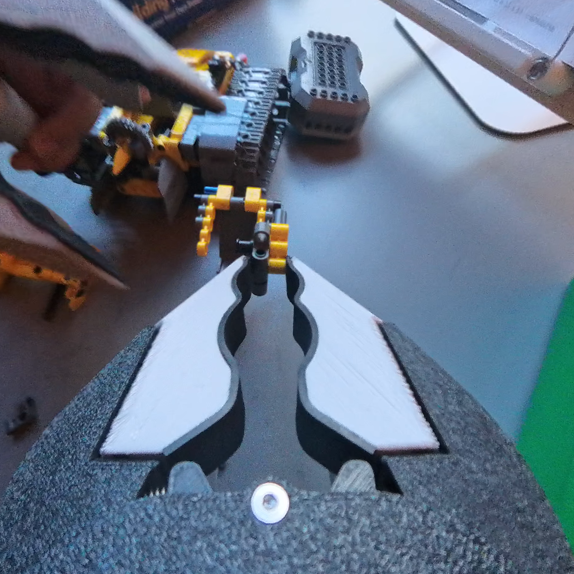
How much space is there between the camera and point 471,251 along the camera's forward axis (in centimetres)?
23.5

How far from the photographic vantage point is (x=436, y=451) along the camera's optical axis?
0.065 m

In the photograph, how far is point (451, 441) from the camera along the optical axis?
6.6cm

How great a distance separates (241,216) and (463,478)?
149 millimetres

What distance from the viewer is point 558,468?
0.134 meters

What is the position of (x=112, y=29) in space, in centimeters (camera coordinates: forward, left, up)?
(10.8, 5.9, 8.6)

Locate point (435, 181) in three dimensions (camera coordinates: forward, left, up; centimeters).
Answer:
(26.6, -11.5, 8.3)

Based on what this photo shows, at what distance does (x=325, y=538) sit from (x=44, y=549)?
1.67 inches

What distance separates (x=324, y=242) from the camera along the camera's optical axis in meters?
0.242

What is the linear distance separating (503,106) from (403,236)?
0.549 ft

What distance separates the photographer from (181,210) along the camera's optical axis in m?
0.259

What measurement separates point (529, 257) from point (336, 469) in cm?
22.9

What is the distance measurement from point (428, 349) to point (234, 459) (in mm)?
131

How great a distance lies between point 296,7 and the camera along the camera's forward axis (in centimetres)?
39.5

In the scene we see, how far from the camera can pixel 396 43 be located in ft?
1.164

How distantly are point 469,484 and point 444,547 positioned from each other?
0.016m

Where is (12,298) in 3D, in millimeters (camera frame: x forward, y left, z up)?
(226, 198, -9)

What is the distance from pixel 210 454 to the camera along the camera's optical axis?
0.222ft
